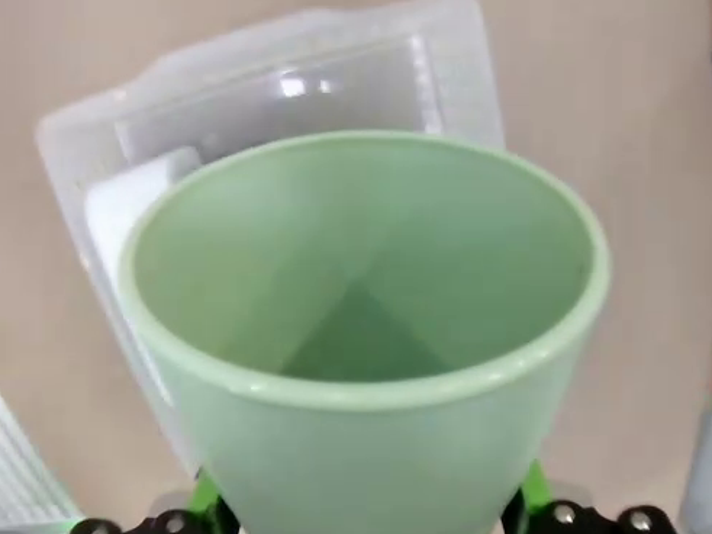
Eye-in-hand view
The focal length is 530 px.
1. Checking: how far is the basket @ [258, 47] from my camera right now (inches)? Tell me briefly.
Along the camera's viewing axis, the basket @ [258, 47] is 8.4 in out.
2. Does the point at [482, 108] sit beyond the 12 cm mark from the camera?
yes
